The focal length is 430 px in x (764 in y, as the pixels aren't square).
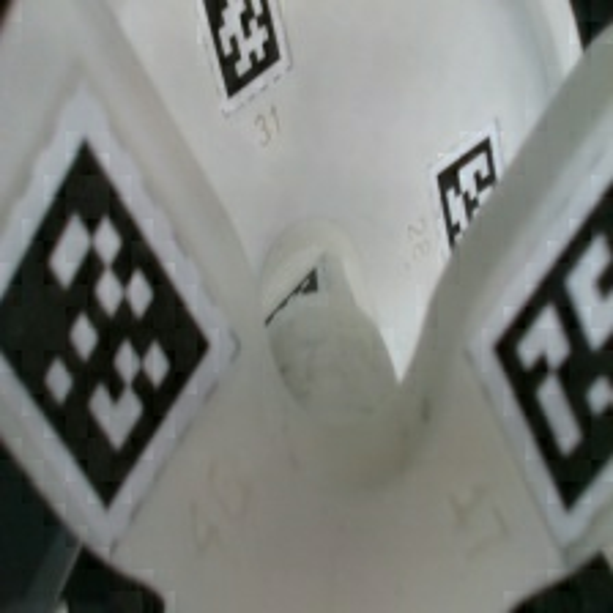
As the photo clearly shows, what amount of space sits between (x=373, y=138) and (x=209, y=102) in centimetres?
5.9

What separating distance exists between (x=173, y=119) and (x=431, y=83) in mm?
92

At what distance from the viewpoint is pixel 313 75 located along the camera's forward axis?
0.502ft

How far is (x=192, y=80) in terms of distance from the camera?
152mm

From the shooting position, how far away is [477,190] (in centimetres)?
16.1

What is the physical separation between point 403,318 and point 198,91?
0.087 metres

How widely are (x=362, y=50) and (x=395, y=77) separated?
0.013m

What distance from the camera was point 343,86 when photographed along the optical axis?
0.154 metres

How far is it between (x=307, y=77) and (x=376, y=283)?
0.048 metres

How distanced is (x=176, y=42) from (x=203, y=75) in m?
0.011

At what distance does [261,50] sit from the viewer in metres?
0.151

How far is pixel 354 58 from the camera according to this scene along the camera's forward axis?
153 millimetres

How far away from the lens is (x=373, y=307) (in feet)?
0.515

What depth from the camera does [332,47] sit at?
0.152 meters

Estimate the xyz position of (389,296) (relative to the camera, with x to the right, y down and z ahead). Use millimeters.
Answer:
(29, -1, 156)

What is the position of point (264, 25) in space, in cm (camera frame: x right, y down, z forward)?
(-1.6, -5.4, 15.0)

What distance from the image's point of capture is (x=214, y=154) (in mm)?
157

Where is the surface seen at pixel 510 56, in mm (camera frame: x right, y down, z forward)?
(71, -49, 154)
